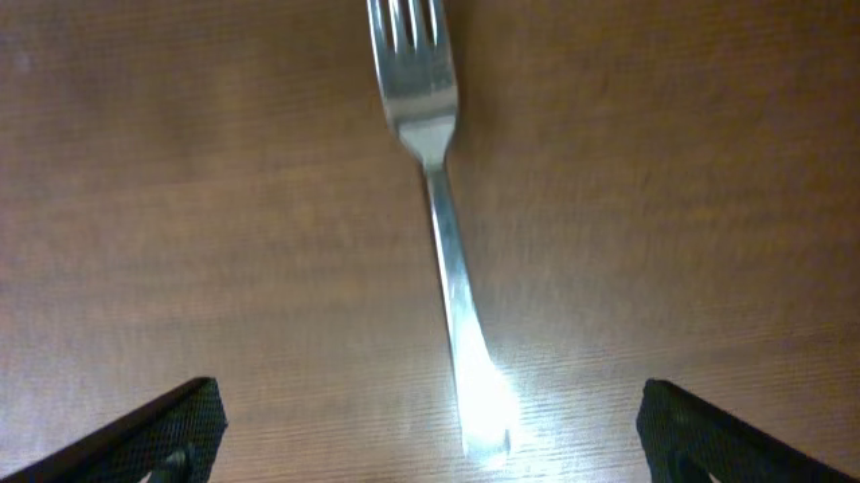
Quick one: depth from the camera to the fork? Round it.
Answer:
14cm.
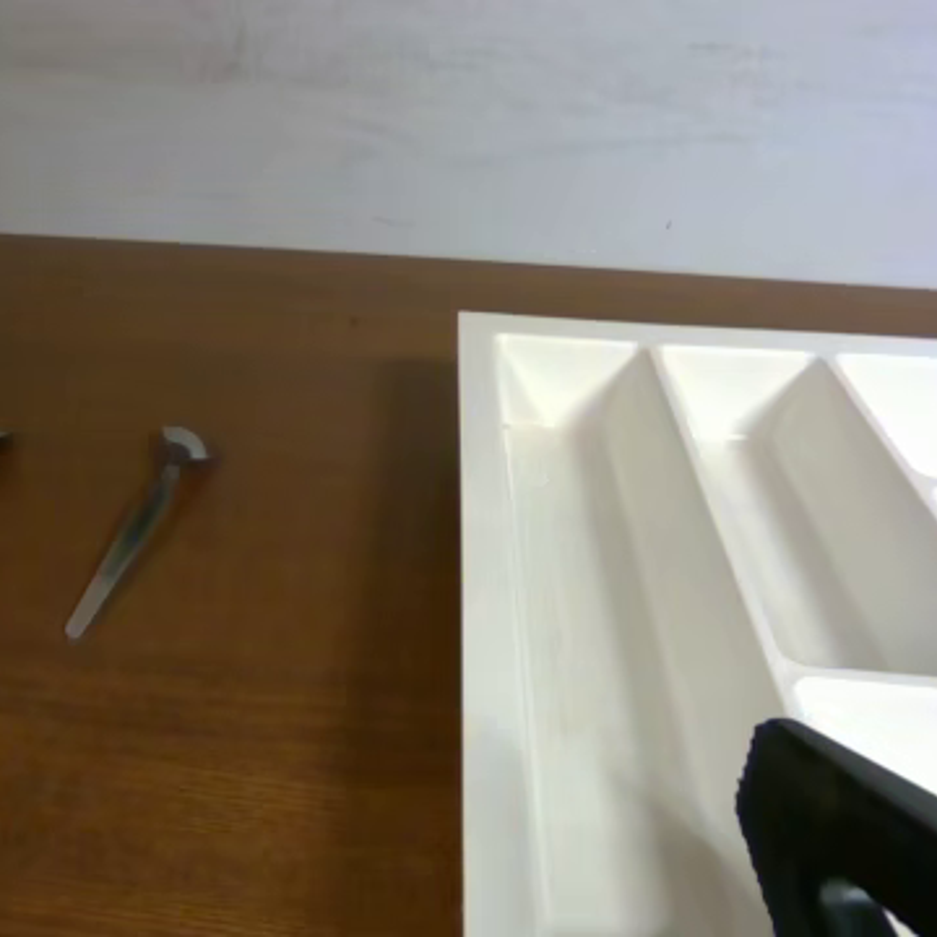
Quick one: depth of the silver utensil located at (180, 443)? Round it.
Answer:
42cm.
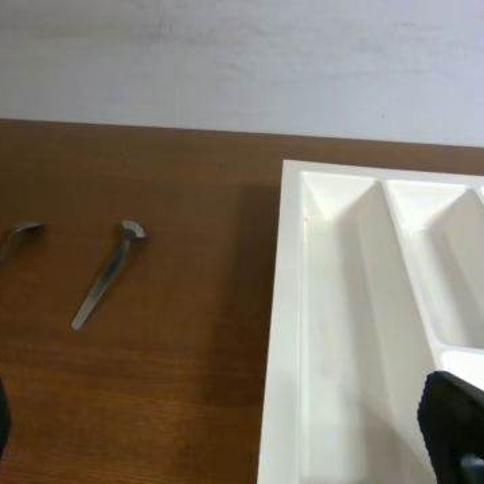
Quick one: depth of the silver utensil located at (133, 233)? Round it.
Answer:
41cm.
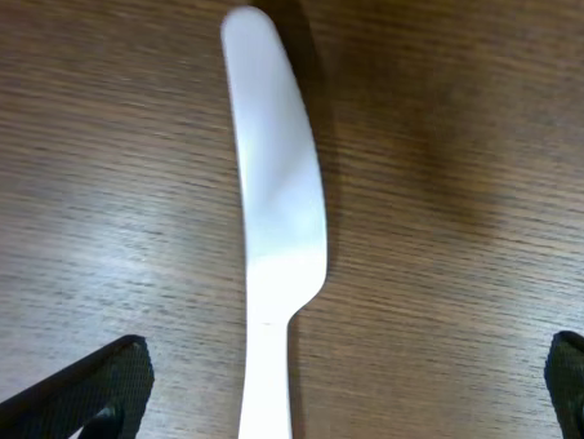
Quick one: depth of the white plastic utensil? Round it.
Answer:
11cm.
